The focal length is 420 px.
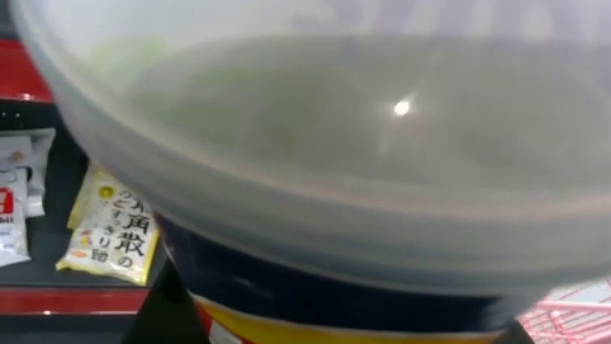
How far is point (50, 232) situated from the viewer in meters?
0.614

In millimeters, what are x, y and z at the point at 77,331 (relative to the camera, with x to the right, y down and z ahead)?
(-519, 364, 889)

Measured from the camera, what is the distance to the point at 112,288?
0.591 metres

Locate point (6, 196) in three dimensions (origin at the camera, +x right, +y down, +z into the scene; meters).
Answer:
(-0.452, 0.036, 0.592)

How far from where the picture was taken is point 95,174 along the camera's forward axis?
670 millimetres

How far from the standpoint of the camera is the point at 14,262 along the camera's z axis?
1.863 feet

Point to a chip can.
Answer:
(351,155)

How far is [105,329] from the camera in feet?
2.979

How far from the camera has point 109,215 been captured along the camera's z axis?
0.632 meters

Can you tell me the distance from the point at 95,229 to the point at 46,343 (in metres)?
0.466

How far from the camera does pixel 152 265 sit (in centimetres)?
61.8

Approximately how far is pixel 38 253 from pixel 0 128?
0.853ft

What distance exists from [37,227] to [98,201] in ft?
0.324

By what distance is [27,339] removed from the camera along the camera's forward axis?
0.859 metres
